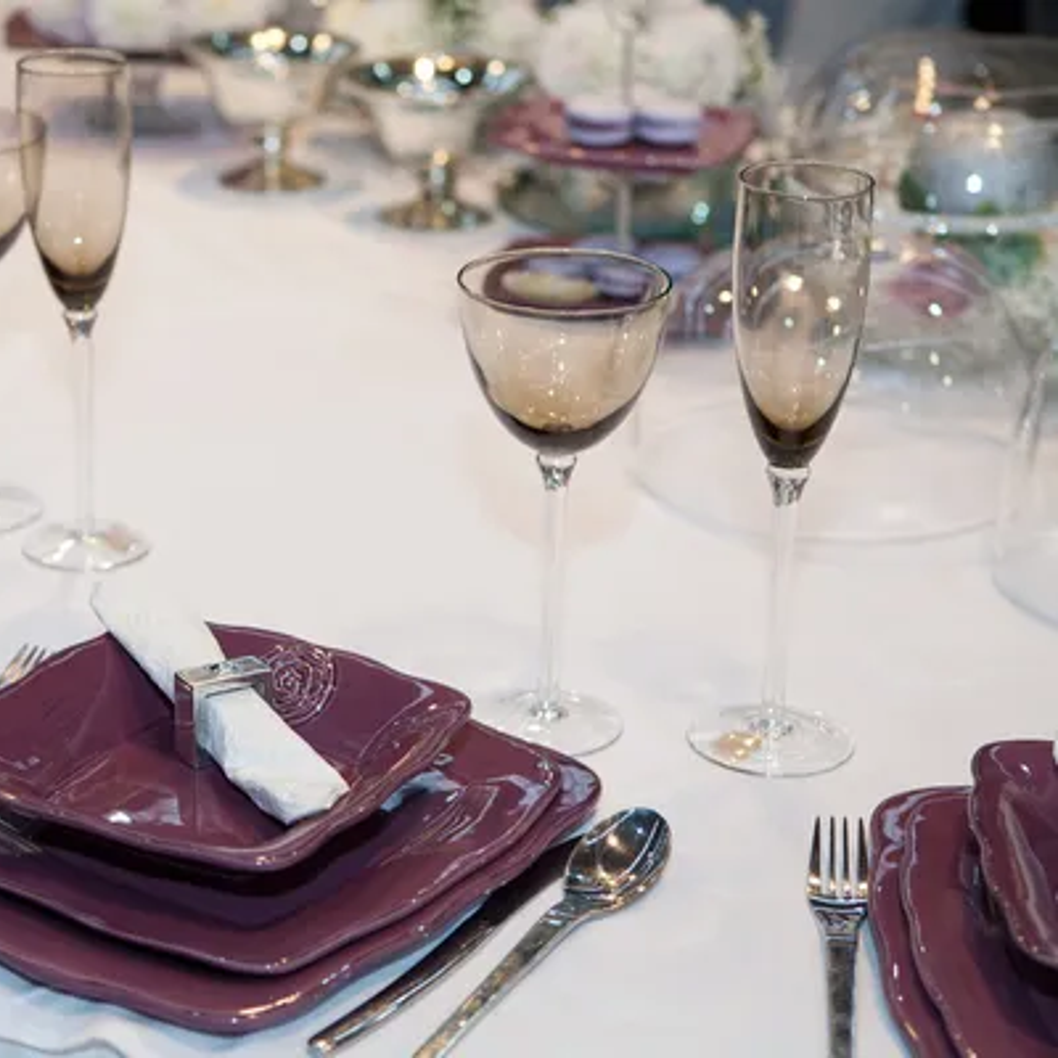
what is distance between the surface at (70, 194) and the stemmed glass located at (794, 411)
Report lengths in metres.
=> approx 0.38 meters
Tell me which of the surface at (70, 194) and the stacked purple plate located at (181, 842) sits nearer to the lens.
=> The stacked purple plate located at (181, 842), I think.
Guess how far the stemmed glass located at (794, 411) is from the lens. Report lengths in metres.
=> Its depth is about 1.29 meters.
